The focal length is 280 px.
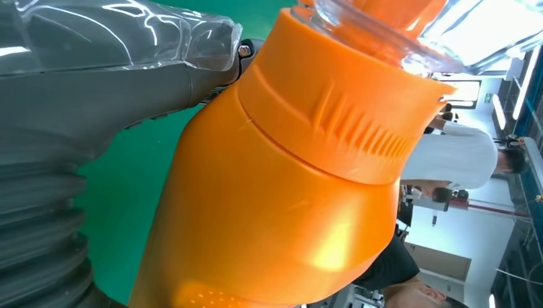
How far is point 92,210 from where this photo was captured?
0.936ft

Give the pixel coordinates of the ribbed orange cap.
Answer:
(346, 115)
